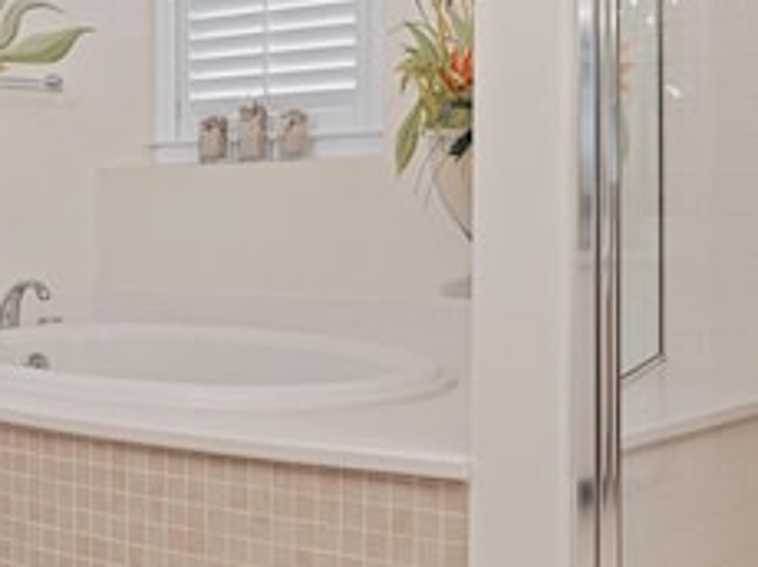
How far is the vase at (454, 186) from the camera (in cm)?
277.9
